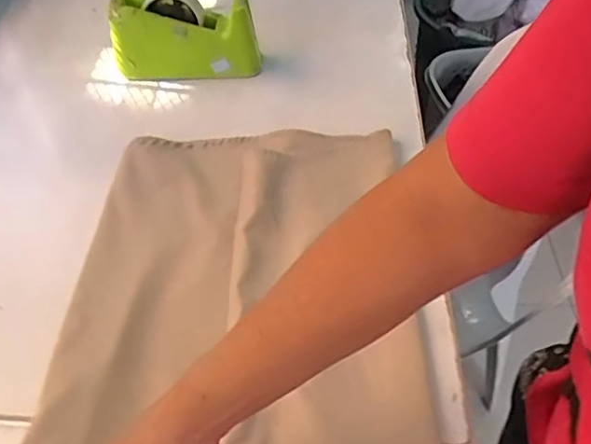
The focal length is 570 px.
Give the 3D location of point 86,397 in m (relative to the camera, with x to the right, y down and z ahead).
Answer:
(-0.180, 0.150, 0.494)

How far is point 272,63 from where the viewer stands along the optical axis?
81.7cm

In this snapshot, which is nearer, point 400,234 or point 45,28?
point 400,234

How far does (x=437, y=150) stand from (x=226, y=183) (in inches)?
14.82

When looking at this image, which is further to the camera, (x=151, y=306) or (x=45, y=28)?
(x=45, y=28)

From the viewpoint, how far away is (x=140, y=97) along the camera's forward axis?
2.543 feet

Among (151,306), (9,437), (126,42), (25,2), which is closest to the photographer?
(9,437)

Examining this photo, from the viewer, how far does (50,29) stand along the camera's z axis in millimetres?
979

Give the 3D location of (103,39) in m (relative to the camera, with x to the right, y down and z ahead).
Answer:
(-0.342, -0.324, 0.992)

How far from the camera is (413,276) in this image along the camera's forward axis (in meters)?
0.352

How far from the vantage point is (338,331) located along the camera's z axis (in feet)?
1.199

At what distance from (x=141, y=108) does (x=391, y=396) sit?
0.493 metres

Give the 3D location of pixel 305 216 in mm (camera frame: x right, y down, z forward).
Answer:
(10, -6, 623)

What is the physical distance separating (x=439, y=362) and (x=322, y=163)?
261 mm

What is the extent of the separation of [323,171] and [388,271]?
322mm

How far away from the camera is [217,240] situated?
2.042 ft

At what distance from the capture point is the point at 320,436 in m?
0.491

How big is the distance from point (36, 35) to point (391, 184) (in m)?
0.864

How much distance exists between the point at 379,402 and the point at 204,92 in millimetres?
471

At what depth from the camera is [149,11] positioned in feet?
2.416

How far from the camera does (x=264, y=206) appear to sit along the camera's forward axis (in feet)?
2.057

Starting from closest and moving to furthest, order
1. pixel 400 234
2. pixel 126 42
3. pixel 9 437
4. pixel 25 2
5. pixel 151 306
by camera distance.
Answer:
pixel 400 234, pixel 9 437, pixel 151 306, pixel 126 42, pixel 25 2
